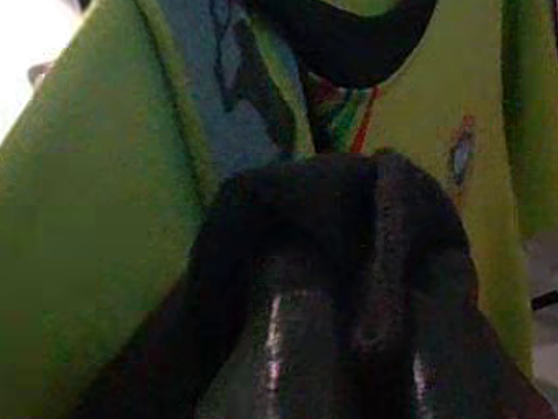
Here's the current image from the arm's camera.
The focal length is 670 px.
Which sits further from the lens, the point at <146, 268> or the point at <411, 64>? Tell me briefly.
Answer: The point at <411, 64> is farther.
Tell which is farther away: the point at <450, 262> or the point at <552, 133>. Tell me briefly.
Answer: It would be the point at <552, 133>.
For this image, determine the depth of the point at <71, 197>. Tell me briefly.
Answer: Looks like 4.1 in.
